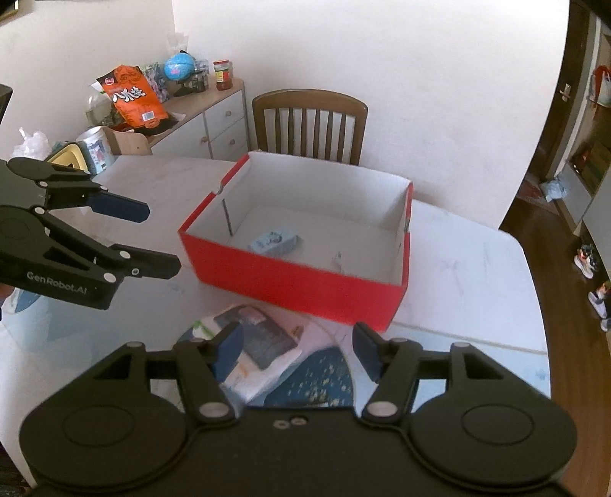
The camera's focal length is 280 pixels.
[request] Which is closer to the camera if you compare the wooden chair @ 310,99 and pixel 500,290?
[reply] Pixel 500,290.
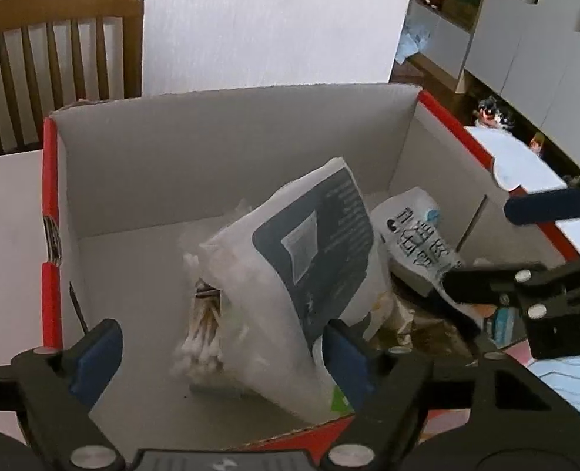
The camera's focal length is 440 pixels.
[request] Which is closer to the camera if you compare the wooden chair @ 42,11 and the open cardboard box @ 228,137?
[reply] The open cardboard box.
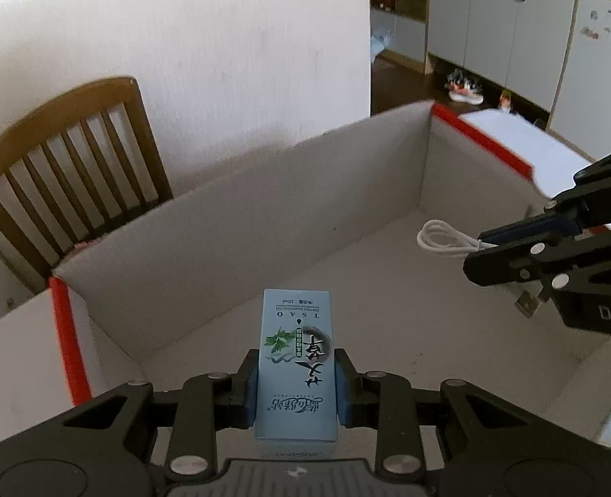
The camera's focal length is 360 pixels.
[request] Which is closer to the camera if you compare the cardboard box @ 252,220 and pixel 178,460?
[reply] Pixel 178,460.
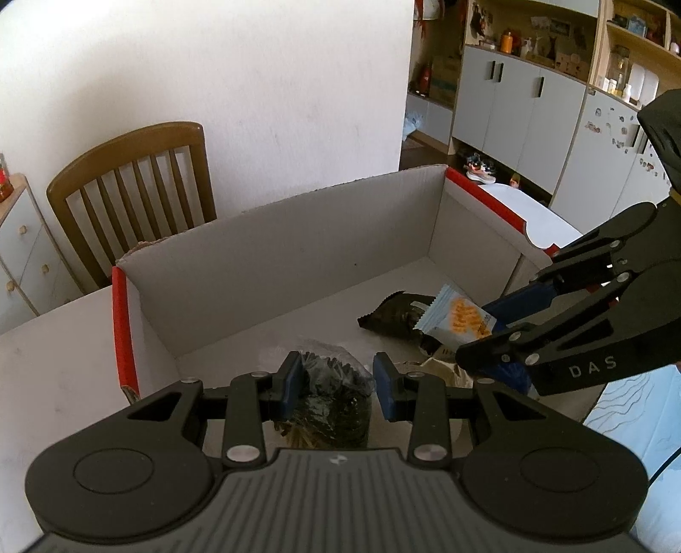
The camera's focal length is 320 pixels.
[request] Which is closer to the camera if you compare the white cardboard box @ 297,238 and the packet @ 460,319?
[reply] The packet.
